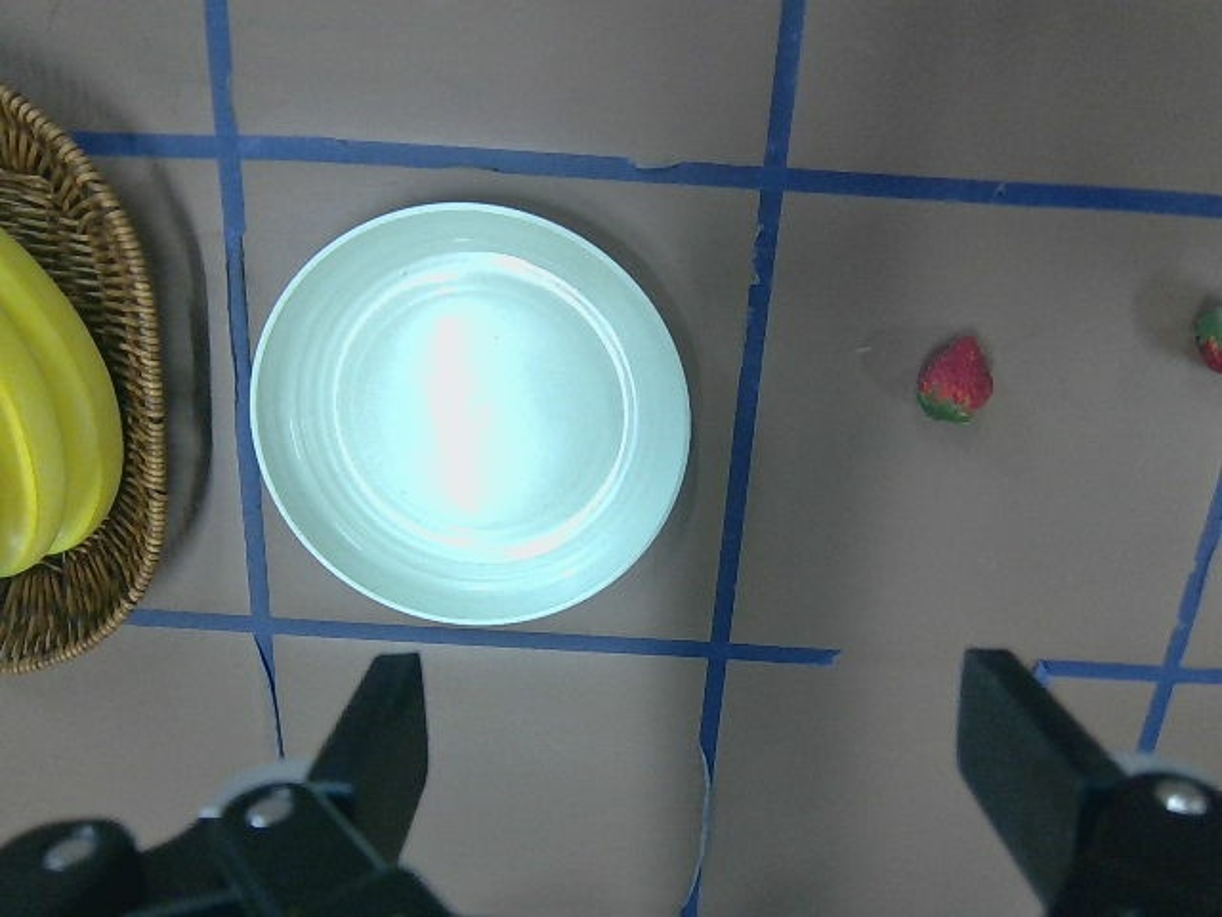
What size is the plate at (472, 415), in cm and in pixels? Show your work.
Real size ≈ 19.6 cm
Edge pixels: (252, 413), (688, 413)
Size in the image = 688 − 252 = 436 px
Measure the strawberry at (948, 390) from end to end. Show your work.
Real size ≈ 3.5 cm
Edge pixels: (926, 413), (983, 356)
Size in the image = √((983 − 926)² + (413 − 356)²) = 81 px
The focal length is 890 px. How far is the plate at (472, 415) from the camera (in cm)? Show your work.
Depth = focal length × real size / size in the image = 890 × 19.6 / 436 = 40.0 cm
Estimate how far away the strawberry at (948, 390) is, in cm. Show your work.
Depth = focal length × real size / size in the image = 890 × 3.5 / 81 = 38.5 cm
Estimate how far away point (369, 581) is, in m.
0.428
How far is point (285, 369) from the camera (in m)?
0.399
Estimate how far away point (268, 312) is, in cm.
40.9
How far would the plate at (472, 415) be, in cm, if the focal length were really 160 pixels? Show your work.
Depth = focal length × real size / size in the image = 160 × 19.6 / 436 = 7.2 cm
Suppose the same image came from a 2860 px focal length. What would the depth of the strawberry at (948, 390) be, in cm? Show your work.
Depth = focal length × real size / size in the image = 2860 × 3.5 / 81 = 123.6 cm
